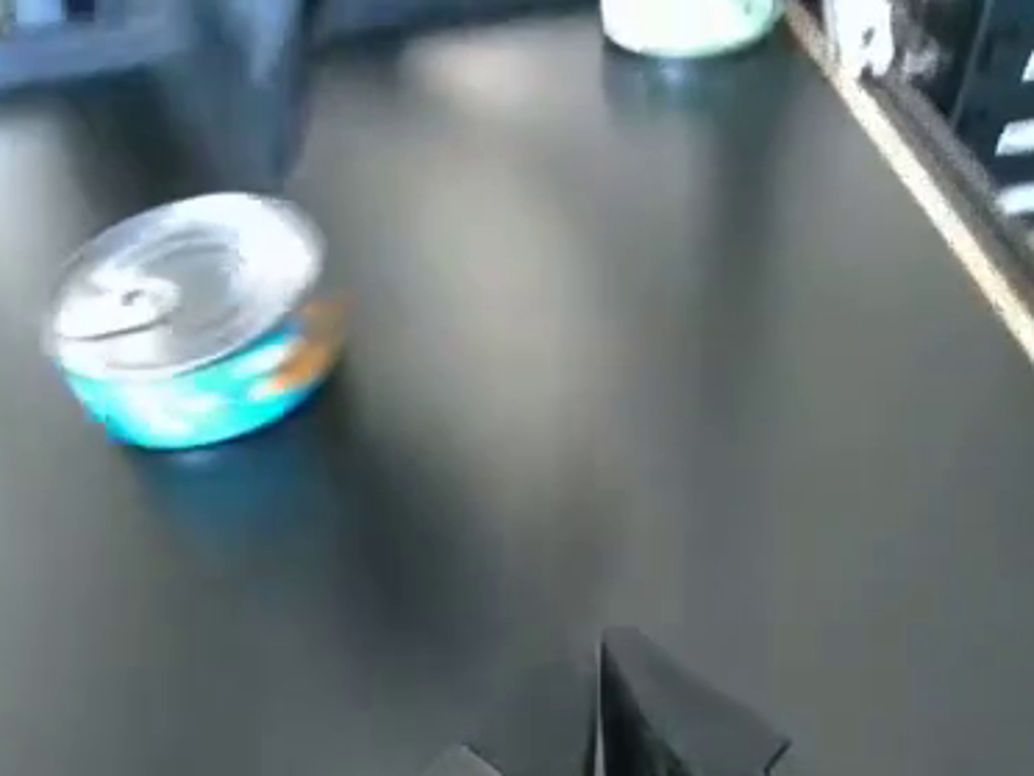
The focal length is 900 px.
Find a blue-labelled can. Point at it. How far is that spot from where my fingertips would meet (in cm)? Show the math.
Where the fingertips would meet: pixel (597, 666), depth ≈ 11.0 cm
Blue-labelled can: pixel (195, 318), depth ≈ 25.9 cm
Forward = object depth - fingertip depth = 25.9 - 11.0 = 14.9 cm
Right of the fingertips ≈ -10.2 cm
Down from the fingertips ≈ -7.4 cm
Straight-line distance = sqrt(forward^2 + right^2 + down^2) = sqrt(14.9^2 + (-10.2)^2 + (-7.4)^2) = 19.5 cm
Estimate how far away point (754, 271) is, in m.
0.299
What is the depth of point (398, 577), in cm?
23.6
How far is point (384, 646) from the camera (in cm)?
22.4
